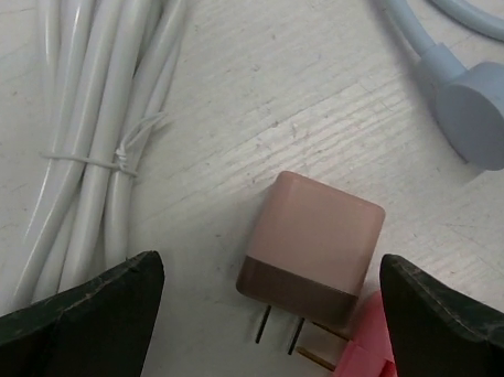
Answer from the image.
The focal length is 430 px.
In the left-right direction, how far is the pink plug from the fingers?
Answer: right by 1.4 centimeters
